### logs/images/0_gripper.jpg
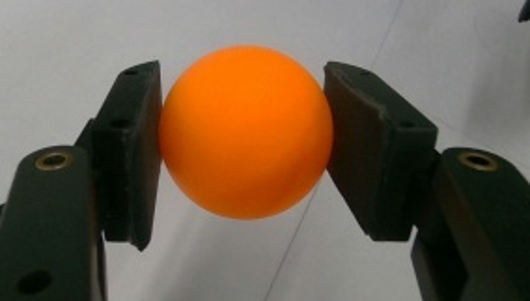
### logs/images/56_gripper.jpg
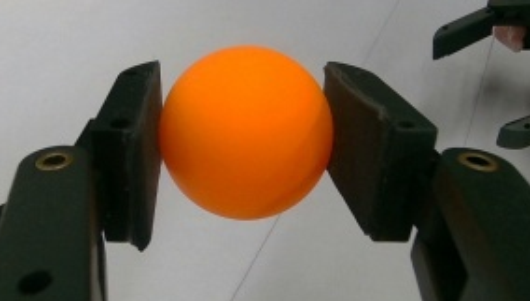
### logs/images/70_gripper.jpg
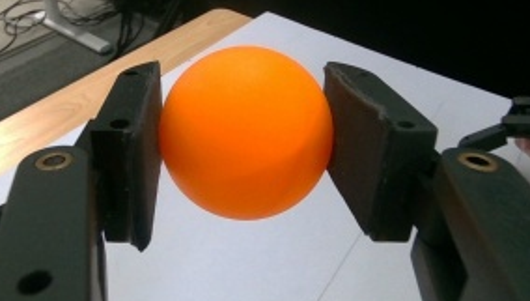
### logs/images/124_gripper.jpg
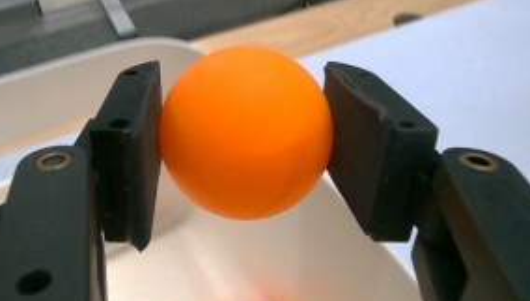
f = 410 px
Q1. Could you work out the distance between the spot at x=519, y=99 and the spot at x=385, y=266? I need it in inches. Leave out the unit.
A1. 14.0

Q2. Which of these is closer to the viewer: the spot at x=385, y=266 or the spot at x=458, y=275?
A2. spot at x=458, y=275

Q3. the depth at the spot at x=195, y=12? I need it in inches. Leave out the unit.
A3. 65.9

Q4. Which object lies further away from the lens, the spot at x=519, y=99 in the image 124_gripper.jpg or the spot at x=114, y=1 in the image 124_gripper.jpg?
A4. spot at x=114, y=1 in the image 124_gripper.jpg

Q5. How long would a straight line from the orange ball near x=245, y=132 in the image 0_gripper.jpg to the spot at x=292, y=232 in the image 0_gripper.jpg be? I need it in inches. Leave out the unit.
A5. 3.9

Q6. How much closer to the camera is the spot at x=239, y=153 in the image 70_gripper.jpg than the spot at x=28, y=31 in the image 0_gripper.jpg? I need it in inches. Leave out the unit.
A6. 3.6

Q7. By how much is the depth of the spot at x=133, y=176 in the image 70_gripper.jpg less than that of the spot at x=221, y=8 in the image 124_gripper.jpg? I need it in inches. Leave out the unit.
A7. 64.4

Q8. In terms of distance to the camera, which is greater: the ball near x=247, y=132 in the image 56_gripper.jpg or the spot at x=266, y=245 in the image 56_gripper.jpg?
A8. spot at x=266, y=245 in the image 56_gripper.jpg

